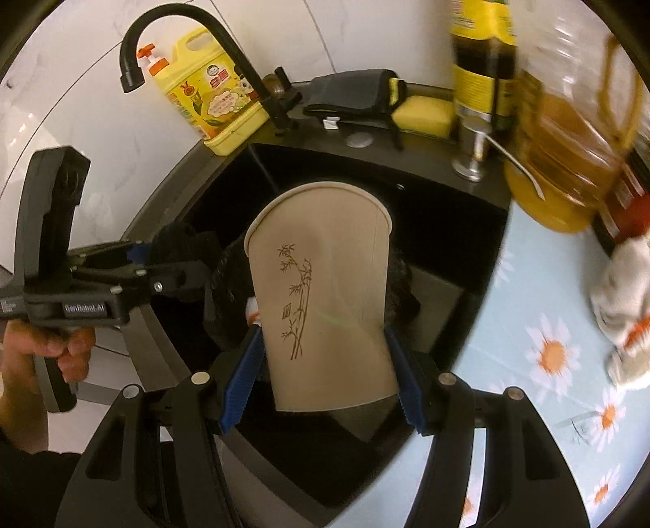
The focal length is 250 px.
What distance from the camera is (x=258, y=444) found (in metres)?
0.174

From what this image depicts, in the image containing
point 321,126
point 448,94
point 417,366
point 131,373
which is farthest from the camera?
point 131,373

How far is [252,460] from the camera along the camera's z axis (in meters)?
0.161

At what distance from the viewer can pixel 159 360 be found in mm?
242

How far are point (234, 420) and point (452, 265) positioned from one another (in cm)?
32.4

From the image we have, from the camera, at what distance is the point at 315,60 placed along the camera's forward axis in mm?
299

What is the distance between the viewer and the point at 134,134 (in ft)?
0.924

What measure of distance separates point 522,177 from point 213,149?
44.7cm

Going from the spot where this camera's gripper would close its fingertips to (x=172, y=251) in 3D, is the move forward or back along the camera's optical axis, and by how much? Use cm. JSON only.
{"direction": "forward", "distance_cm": 2.5}

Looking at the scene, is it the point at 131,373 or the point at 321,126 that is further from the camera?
the point at 131,373

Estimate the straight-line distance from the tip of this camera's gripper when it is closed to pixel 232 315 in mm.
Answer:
239

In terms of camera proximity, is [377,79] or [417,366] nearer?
[417,366]

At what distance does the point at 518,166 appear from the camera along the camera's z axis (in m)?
0.141

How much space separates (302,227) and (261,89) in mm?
314

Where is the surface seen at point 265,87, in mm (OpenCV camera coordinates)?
(-82, -261, 283)

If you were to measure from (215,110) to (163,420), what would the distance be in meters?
0.414

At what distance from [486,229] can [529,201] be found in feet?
0.200

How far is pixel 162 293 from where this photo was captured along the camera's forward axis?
0.131 metres

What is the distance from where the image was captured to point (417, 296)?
0.360 m

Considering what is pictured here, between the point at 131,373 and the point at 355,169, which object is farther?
the point at 131,373

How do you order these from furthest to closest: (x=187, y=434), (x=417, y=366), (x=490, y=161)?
(x=490, y=161)
(x=417, y=366)
(x=187, y=434)

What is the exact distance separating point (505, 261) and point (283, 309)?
0.181 meters

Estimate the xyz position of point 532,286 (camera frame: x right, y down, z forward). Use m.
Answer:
(0.170, 0.014, 0.148)

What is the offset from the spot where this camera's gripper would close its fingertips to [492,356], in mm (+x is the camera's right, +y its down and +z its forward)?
(122, 27, 12)

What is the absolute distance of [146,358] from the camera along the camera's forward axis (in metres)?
0.251

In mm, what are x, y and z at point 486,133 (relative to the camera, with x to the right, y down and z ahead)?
(142, -118, 158)

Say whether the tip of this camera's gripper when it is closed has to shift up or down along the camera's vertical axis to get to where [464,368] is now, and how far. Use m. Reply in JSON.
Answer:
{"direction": "down", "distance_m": 0.033}
